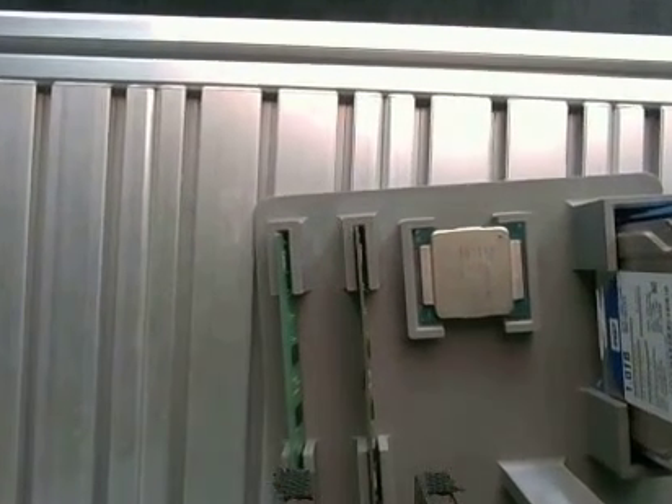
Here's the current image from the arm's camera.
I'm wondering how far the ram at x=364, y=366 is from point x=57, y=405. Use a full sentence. Going straight from point x=57, y=405 to the ram at x=364, y=366 covers 16.1 cm.
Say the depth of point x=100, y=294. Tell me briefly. Judging by eye, point x=100, y=294 is 33.4 cm from the camera.
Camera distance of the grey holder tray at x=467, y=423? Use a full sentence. The camera depth at the grey holder tray at x=467, y=423 is 32.4 cm.
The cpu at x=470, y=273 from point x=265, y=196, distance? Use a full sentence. A straight line from the cpu at x=470, y=273 to point x=265, y=196 would be 11.2 cm long.
